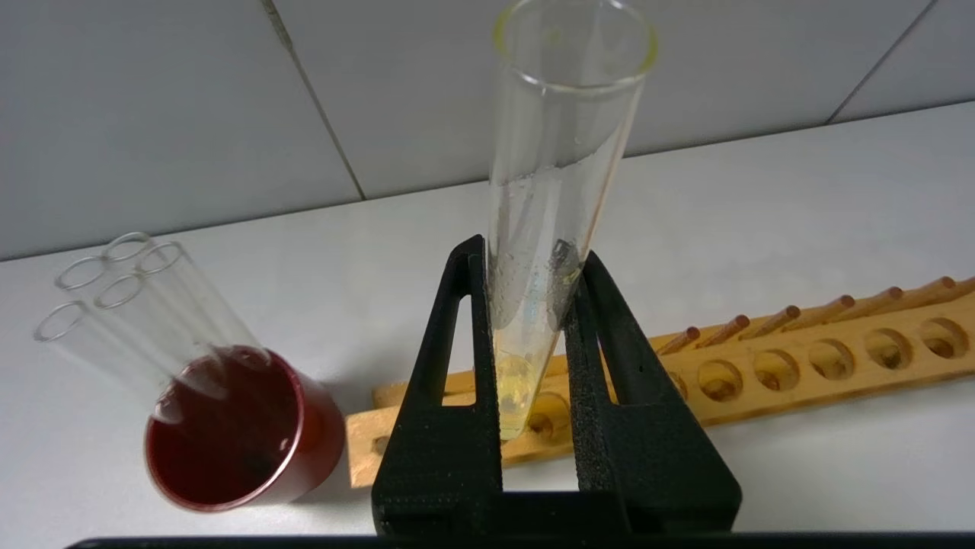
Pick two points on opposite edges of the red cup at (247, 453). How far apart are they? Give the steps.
Physical size ≈ 7.2 cm
Edge pixels: (222, 371), (264, 504)
Size in pixels = √((264 − 222)² + (504 − 371)²) = 139 px
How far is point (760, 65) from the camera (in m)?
0.327
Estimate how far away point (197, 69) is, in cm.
27.2
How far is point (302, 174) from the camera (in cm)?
37.0
